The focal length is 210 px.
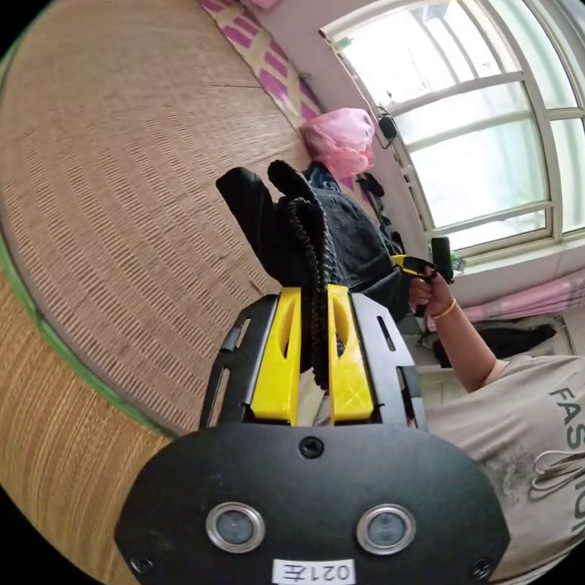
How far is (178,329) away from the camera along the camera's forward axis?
1.149ft

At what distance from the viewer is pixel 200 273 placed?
40.1 cm

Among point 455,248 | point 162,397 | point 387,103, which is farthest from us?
point 455,248

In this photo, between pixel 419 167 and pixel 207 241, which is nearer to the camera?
pixel 207 241

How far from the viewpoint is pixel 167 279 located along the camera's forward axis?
0.354 metres

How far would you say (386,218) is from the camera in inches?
59.95

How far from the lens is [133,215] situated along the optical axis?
1.067ft

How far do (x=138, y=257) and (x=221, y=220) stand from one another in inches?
8.15

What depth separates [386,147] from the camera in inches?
47.41

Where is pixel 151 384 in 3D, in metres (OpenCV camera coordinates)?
(-0.235, 0.150, 0.295)

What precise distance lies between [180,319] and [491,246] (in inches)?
95.92

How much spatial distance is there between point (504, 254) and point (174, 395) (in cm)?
252.6

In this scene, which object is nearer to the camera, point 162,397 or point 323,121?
point 162,397

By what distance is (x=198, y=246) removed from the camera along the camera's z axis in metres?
0.412

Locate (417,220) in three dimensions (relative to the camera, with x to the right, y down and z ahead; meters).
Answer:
(1.041, -0.605, 1.538)

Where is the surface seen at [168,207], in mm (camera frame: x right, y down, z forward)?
(-258, -168, 381)

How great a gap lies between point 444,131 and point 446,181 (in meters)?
0.427

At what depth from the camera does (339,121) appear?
78.9cm

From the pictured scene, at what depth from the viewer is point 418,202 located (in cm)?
152.9

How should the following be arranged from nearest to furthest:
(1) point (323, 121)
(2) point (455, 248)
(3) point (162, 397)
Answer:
1. (3) point (162, 397)
2. (1) point (323, 121)
3. (2) point (455, 248)

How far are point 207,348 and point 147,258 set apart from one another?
0.196 metres

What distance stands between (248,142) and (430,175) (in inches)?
62.54

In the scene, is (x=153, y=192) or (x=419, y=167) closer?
(x=153, y=192)
